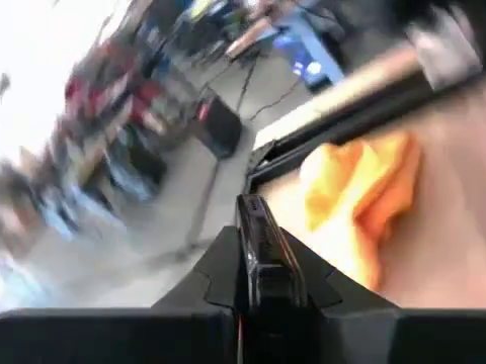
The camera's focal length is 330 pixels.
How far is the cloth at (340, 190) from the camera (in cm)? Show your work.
Real span ≈ 11.1 cm
Opposite edges: (300, 174), (396, 213)
Apparent span = √((396 − 300)² + (213 − 174)²) = 104 px
Depth = focal length × real span ÷ apparent span = 330 × 11.1 ÷ 104 = 35.2 cm
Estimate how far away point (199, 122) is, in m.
2.756
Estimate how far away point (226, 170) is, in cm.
266.4
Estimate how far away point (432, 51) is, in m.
0.354
